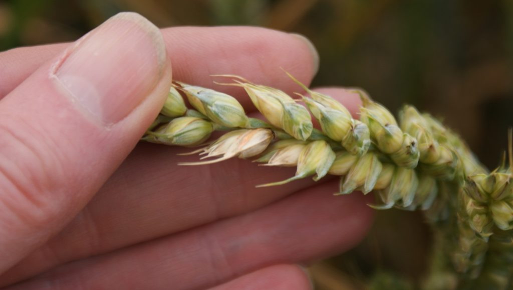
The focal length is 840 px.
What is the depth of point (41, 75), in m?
0.119
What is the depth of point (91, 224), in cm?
14.4
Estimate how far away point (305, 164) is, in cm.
11.8
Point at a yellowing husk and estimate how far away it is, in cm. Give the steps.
Location: (237, 145)
Edges: (180, 164), (273, 134)
Size in pixels = sqrt((273 - 180)**2 + (164 - 134)**2) = 98 px
Physical size ~ 1.4 cm
Distance from the camera = focal length * physical size / size in pixels = 840 * 1.4 / 98 = 12.0 cm
